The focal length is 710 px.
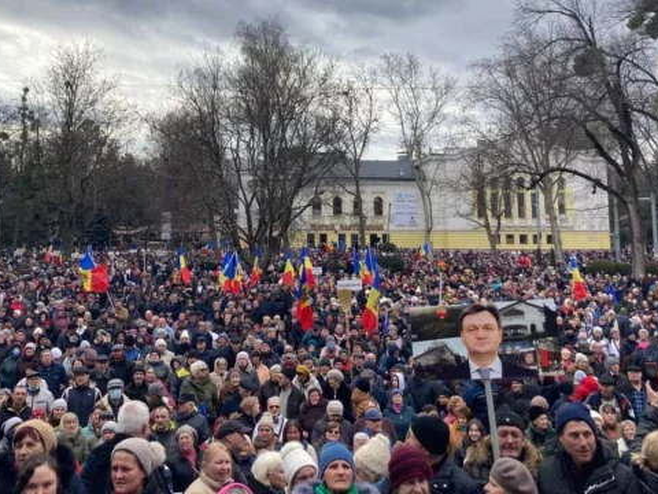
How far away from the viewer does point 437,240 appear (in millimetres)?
70044

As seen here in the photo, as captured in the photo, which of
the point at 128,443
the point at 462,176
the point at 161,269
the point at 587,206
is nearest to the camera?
the point at 128,443

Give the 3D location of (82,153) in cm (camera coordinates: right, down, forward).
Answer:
(-1435, -548, 4161)

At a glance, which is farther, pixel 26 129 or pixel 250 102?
pixel 26 129

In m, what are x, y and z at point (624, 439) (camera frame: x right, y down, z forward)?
(2.66, 1.73, 6.39)

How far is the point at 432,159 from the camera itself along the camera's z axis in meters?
63.9

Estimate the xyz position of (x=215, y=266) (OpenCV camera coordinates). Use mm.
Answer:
(-5478, 963, 34512)

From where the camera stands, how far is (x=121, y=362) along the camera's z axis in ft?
35.6

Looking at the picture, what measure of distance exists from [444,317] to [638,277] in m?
21.0

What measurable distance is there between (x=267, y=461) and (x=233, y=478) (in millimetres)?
363

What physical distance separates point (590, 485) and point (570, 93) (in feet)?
79.2

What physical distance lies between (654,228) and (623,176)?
13297 mm

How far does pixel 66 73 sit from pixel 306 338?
31.7 meters

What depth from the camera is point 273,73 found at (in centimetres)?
3085

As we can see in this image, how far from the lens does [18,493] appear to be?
11.9 ft

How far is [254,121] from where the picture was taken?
101 ft

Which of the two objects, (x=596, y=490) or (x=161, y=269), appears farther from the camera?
(x=161, y=269)

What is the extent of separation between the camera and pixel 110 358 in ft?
35.8

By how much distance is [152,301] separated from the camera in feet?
66.0

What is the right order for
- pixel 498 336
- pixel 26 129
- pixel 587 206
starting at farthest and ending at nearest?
1. pixel 587 206
2. pixel 26 129
3. pixel 498 336

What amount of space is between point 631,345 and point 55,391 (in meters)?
9.73

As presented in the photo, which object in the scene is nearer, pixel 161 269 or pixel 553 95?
pixel 553 95

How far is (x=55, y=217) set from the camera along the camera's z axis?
5150cm
